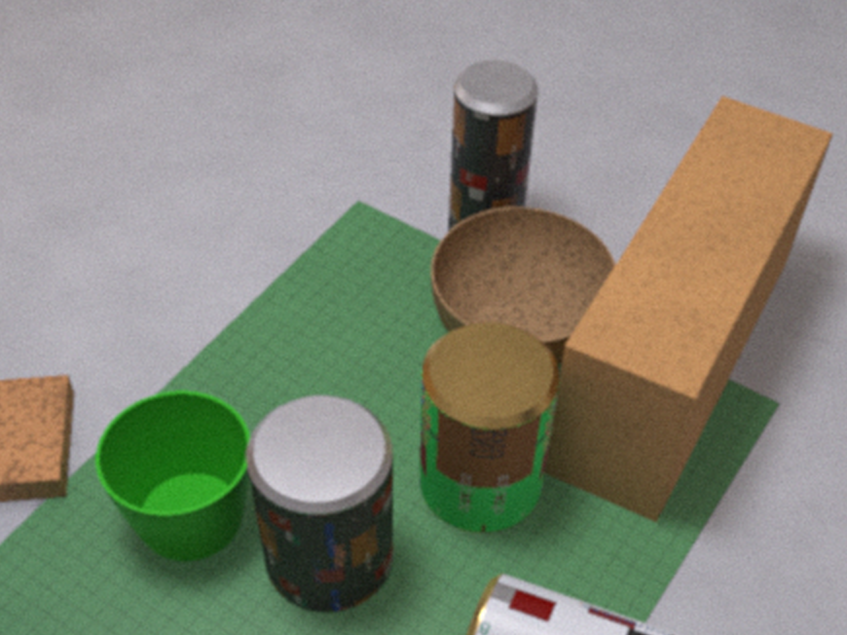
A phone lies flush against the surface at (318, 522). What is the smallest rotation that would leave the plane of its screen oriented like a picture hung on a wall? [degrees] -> 1°.
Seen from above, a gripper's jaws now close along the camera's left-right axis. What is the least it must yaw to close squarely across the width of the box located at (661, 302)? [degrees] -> 28°.
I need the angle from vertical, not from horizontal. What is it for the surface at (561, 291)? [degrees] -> 43°.
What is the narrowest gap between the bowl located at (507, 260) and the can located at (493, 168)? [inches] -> 0.4 inches.
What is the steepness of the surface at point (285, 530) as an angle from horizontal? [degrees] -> 90°.
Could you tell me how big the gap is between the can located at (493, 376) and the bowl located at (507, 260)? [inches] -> 1.1 inches.
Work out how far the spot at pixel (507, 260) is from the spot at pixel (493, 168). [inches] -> 2.7 inches.
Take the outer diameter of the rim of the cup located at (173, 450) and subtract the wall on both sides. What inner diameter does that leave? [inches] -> 3.1 inches.
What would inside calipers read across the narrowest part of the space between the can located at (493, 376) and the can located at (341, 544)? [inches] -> 1.2 inches.
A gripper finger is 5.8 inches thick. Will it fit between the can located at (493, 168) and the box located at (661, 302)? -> Nope.
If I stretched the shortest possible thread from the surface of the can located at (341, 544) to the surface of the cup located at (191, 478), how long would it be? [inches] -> 0.3 inches.
